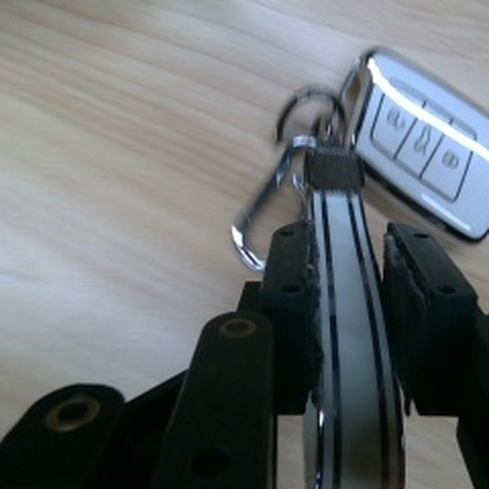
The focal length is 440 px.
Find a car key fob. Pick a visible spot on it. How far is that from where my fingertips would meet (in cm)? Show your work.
Where the fingertips would meet: at (348, 270), depth ≈ 11.2 cm
Car key fob: at (435, 147), depth ≈ 14.0 cm
Ahead = object depth − fingertip depth = 14.0 − 11.2 = 2.8 cm
Right of the fingertips ≈ 3.0 cm
Down from the fingertips ≈ -3.7 cm
Distance = √(ahead² + right² + down²) = √(2.8² + 3.0² + (-3.7)²) = 5.5 cm
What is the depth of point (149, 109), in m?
0.14
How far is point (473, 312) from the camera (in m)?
0.08
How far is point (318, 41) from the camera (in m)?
0.15
